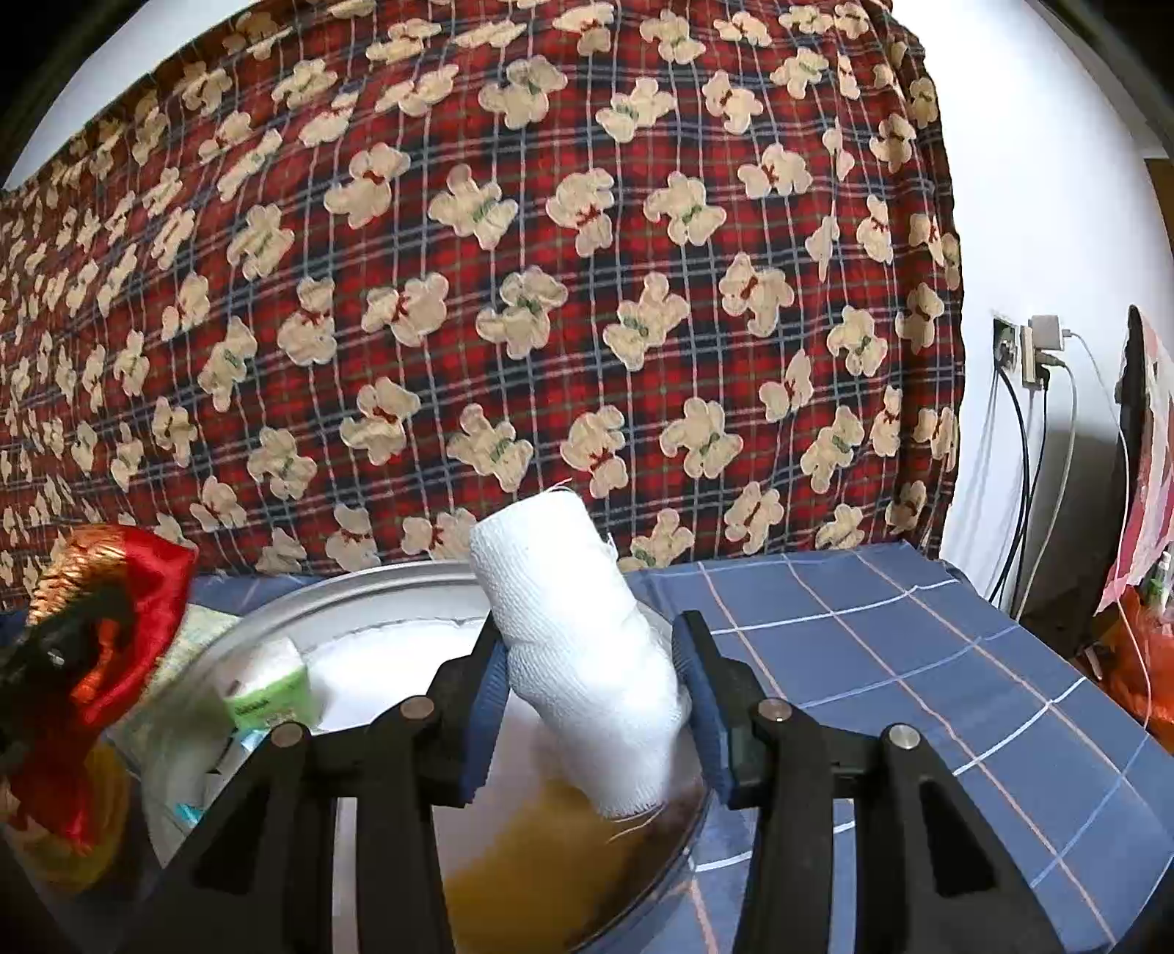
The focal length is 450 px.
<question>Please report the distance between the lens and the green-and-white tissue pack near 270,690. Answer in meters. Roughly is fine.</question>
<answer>Somewhere near 0.16 meters.</answer>
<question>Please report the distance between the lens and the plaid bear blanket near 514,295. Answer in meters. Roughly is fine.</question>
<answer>Somewhere near 0.33 meters.</answer>
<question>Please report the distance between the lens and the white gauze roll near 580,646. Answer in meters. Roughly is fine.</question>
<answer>Somewhere near 0.09 meters.</answer>
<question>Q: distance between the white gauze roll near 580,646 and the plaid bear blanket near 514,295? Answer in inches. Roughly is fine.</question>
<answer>About 12 inches.</answer>
